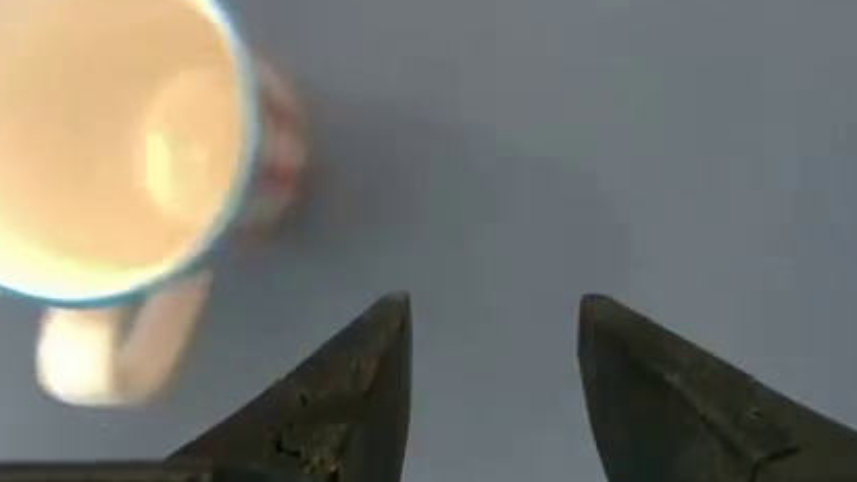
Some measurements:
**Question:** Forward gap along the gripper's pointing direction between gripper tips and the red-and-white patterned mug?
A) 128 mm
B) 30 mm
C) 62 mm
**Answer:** C) 62 mm

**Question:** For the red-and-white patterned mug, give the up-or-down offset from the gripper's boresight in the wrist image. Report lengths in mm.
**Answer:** 13 mm up

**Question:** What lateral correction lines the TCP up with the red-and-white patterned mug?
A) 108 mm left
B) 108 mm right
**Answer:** A) 108 mm left

